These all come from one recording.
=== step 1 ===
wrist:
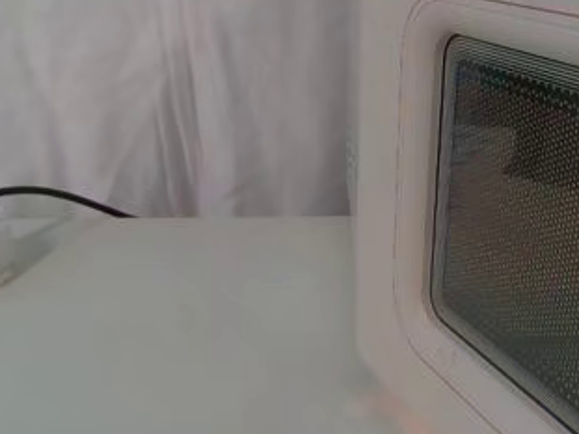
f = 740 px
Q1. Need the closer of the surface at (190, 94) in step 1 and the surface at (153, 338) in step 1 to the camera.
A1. The surface at (153, 338) in step 1

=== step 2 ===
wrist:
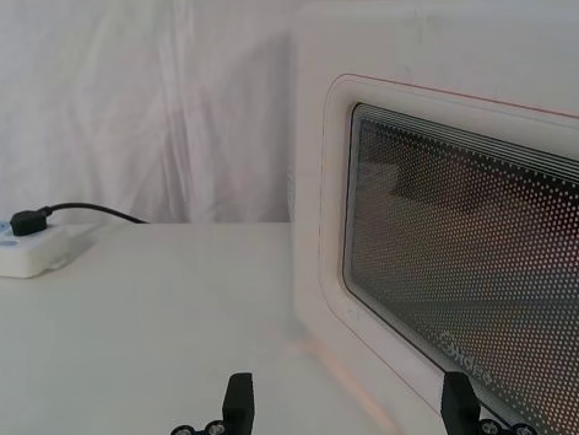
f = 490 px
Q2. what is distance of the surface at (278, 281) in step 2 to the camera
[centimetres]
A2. 48 centimetres

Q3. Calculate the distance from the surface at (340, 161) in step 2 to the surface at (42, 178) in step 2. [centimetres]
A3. 51 centimetres

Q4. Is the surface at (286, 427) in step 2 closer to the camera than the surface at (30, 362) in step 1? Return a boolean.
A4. True

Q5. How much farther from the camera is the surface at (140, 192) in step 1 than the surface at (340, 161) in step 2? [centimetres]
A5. 39 centimetres

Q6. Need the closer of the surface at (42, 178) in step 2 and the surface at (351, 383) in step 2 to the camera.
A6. The surface at (351, 383) in step 2

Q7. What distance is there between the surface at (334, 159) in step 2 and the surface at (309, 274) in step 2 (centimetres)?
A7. 10 centimetres

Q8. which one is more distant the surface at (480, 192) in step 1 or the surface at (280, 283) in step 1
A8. The surface at (280, 283) in step 1

